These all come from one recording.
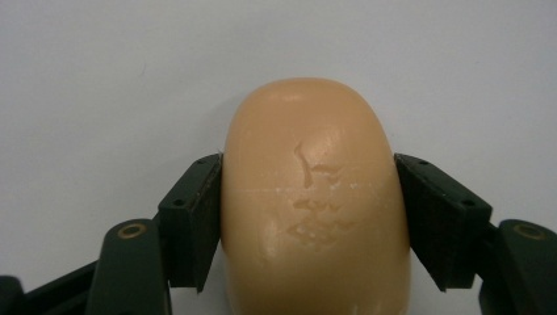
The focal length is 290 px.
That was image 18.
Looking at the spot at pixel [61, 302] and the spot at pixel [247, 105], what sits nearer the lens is the spot at pixel [61, 302].
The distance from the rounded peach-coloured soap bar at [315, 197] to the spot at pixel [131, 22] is 13.6 cm.
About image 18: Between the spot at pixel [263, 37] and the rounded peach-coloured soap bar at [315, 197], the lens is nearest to the rounded peach-coloured soap bar at [315, 197].
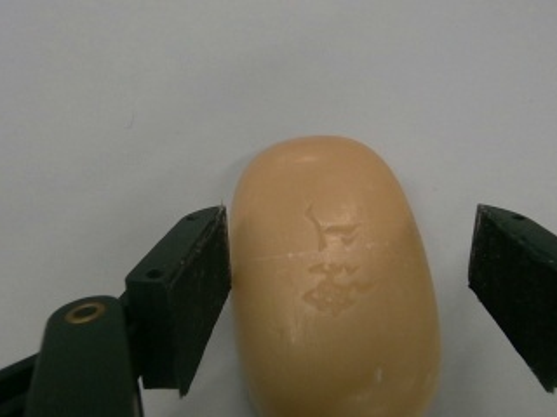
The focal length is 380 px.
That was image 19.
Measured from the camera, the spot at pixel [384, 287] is 8.3 cm away.
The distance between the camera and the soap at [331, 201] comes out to 9.2 cm.
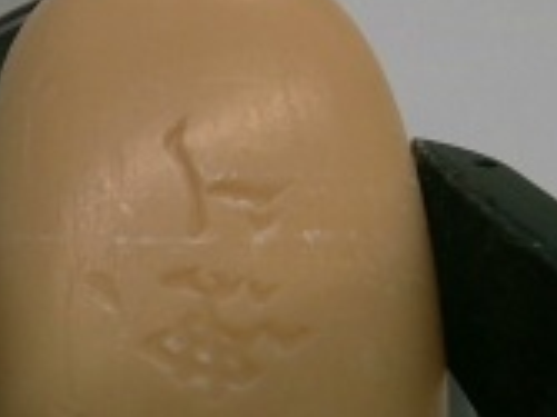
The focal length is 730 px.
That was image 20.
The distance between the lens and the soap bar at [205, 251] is 7.8 cm.
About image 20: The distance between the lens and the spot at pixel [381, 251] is 8.5 cm.
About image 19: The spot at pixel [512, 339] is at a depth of 7.7 cm.
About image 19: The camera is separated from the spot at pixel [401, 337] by 8.1 cm.
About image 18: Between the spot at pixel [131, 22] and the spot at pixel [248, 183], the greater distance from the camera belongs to the spot at pixel [131, 22].
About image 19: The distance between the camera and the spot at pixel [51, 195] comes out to 14.4 cm.
